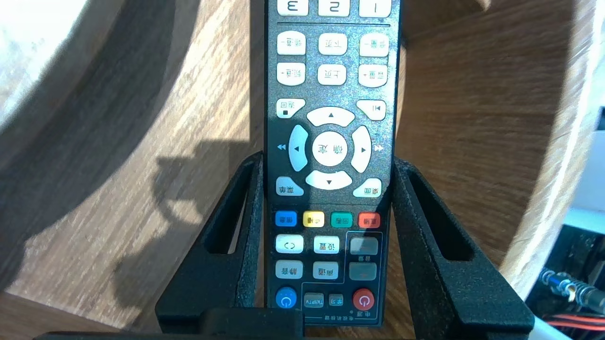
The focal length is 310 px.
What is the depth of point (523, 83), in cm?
12.8
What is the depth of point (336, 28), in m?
0.100
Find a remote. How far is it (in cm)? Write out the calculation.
Position in the image: (331, 141)
Edges: (264, 162), (392, 163)
Size in pixels = sqrt((392 - 264)**2 + (163 - 162)**2) = 128 px
Actual size ~ 4.4 cm
Depth = focal length * actual size / size in pixels = 310 * 4.4 / 128 = 10.7 cm
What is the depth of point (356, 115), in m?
0.104
